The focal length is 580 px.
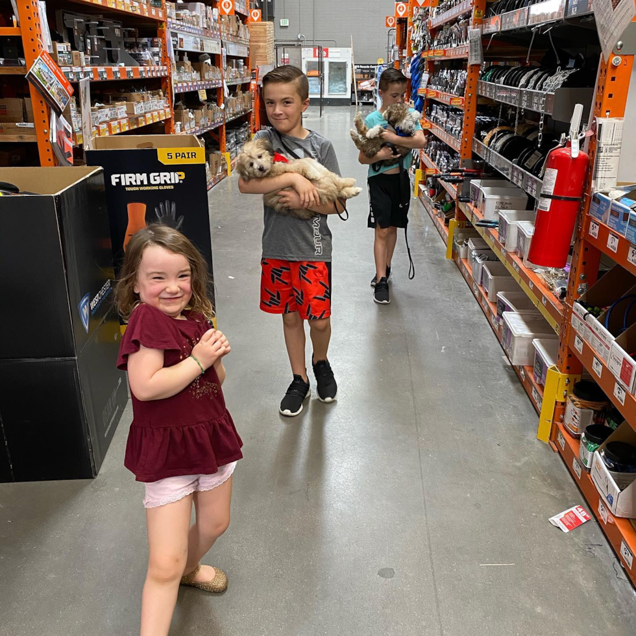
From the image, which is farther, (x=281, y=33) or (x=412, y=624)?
(x=281, y=33)

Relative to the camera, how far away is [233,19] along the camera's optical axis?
31.0ft

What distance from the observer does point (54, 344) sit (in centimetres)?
206

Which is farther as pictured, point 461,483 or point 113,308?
point 113,308

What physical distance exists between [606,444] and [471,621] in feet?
2.56

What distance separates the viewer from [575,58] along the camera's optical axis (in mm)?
3123

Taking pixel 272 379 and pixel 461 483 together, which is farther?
pixel 272 379

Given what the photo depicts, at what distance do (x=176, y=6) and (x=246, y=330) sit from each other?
5902 millimetres

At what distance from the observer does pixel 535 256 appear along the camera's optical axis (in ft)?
7.18

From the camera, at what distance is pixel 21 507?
2059 mm

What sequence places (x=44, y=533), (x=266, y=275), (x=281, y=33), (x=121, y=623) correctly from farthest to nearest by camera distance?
(x=281, y=33) → (x=266, y=275) → (x=44, y=533) → (x=121, y=623)

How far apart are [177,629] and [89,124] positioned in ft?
8.17

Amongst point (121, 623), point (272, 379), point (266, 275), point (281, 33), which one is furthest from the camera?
point (281, 33)

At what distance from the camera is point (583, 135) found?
208cm

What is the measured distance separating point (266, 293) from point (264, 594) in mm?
1228

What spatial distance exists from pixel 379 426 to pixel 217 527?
1.19 meters

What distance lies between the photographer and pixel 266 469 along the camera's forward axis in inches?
90.0

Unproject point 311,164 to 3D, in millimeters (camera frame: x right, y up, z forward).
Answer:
(-24, 599, 2271)

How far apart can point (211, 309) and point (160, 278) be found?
0.73 ft

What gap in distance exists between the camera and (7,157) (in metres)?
3.79

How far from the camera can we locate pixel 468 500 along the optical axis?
83.0 inches

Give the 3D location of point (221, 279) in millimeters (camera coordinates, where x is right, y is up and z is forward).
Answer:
(-740, 297, 4469)

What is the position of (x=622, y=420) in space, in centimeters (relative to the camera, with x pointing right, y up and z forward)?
(110, -37, 210)
